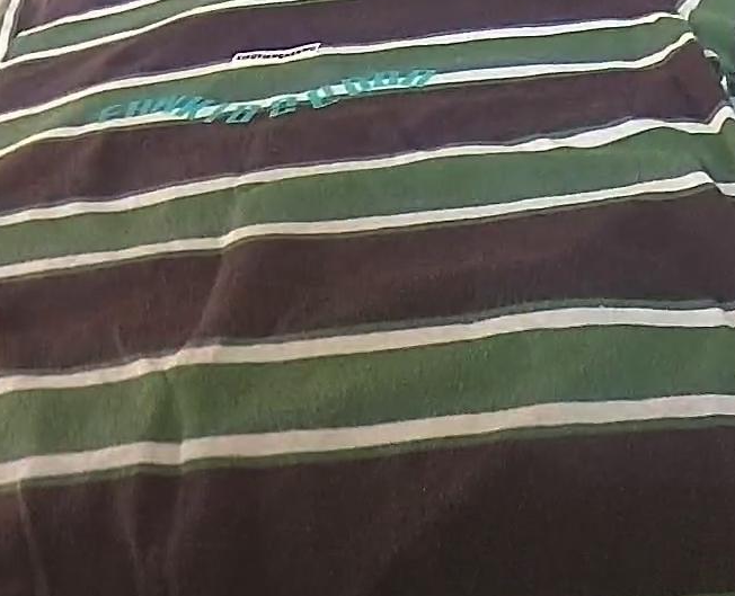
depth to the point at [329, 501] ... 19.4 cm
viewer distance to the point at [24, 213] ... 30.6 cm
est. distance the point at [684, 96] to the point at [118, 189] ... 20.8 cm
